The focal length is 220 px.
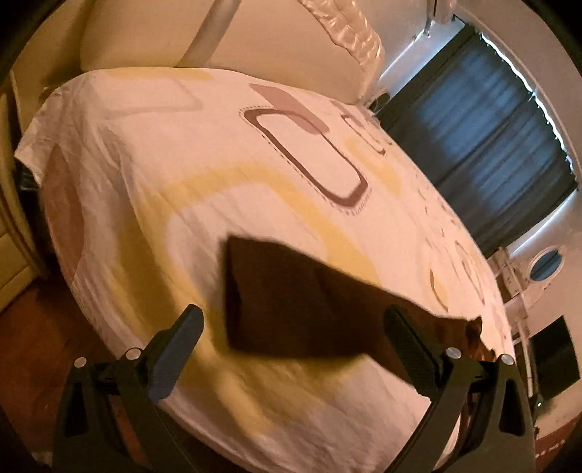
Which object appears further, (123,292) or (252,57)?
(252,57)

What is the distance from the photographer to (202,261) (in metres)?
0.14

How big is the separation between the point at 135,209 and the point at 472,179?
11.637ft

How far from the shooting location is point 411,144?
2536 millimetres

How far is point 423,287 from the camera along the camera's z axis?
31.4 cm

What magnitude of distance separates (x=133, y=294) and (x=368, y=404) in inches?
7.63

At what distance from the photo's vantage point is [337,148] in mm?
451

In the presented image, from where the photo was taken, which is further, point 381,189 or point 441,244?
point 441,244

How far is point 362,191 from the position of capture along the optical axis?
0.38 m

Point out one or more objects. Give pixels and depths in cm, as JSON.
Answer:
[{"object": "white sheet", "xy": [204, 120], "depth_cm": 21.9}]

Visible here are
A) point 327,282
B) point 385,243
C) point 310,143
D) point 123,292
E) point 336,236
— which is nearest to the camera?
point 123,292

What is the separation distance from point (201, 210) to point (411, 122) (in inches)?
127.52

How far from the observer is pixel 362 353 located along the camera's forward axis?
159mm

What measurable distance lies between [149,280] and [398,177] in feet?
2.53

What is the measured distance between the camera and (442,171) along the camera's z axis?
8.142 ft

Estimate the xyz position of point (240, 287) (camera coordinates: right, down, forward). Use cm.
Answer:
(-3.4, 3.0, 13.8)

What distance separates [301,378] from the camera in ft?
0.44

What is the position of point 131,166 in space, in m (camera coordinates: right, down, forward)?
(-0.127, -0.060, 0.133)
